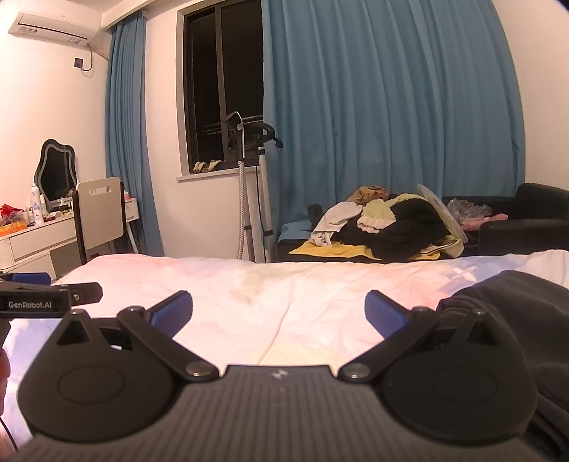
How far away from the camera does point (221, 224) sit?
5.835 feet

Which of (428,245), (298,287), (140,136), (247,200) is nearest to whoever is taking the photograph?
(298,287)

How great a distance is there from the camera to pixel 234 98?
1649mm

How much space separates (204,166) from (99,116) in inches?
40.94

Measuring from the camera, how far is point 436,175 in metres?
1.324

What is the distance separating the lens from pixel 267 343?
1.196 ft

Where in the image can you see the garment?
(515,309)

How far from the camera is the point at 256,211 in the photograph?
1.465 metres

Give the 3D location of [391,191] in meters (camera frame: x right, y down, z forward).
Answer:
(0.641, -0.227, 1.440)

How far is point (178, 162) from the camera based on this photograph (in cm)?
175.8

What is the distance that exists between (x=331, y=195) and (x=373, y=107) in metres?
0.582

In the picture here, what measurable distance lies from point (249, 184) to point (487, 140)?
1491 millimetres

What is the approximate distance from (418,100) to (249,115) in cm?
108.5

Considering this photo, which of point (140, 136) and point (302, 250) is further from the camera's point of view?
point (140, 136)

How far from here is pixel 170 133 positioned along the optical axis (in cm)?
171.5

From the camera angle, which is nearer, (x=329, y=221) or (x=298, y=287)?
(x=298, y=287)

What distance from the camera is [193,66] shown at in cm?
165.6

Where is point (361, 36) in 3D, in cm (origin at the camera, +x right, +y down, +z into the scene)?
(47.6, -115.0, 120.4)
